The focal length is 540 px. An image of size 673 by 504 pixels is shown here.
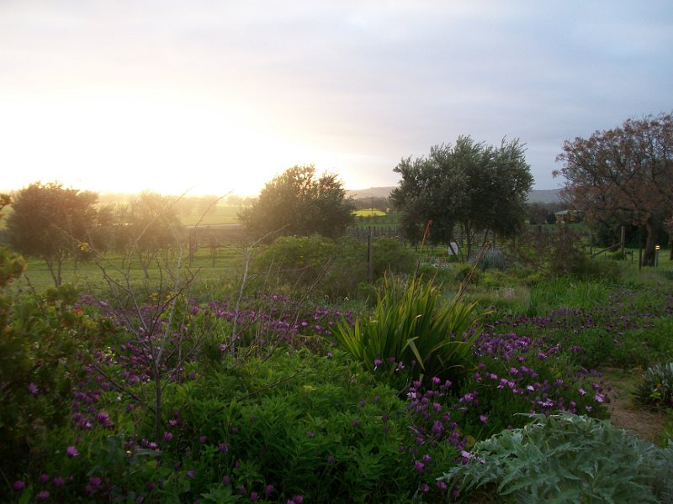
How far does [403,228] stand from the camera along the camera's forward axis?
2669cm

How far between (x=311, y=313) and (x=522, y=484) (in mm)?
4299

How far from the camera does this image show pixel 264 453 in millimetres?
2672

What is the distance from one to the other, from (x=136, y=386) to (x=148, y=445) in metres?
0.89

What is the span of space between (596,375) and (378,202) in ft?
218

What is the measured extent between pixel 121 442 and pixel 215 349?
1.56 m

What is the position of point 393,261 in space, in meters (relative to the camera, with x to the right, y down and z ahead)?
(1.43, 0.24, 13.55)

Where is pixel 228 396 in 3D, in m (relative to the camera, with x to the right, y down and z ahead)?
(-0.63, 0.84, 3.12)

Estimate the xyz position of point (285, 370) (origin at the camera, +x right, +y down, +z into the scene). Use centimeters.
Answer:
(-33, 77, 349)

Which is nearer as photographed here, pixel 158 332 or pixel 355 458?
pixel 355 458

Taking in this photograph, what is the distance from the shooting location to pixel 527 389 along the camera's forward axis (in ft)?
14.0

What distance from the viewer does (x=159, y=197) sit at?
1816cm

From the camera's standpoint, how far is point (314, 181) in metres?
26.3

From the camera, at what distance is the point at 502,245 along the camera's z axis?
22516mm

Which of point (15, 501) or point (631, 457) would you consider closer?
point (15, 501)

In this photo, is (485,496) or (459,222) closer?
(485,496)

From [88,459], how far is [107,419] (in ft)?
1.09

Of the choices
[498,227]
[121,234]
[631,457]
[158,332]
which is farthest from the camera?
[498,227]

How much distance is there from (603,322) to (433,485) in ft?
18.7

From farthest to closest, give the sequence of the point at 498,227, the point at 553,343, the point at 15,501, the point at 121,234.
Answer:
the point at 498,227
the point at 121,234
the point at 553,343
the point at 15,501

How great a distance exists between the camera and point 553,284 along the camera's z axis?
40.2 feet

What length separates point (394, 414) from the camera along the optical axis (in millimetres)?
3289

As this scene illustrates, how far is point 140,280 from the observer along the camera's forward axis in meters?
14.9
